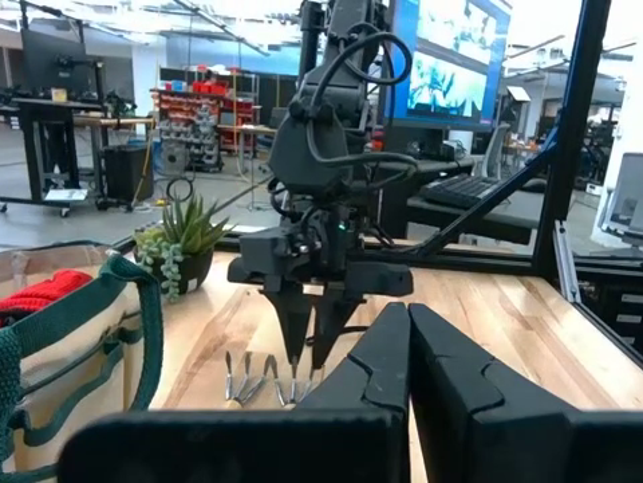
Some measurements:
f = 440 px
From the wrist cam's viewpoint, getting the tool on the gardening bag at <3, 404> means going down.
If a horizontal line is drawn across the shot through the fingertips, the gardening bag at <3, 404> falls below it.
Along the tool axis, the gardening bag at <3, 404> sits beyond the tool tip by 5 centimetres.
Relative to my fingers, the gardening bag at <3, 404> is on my left.
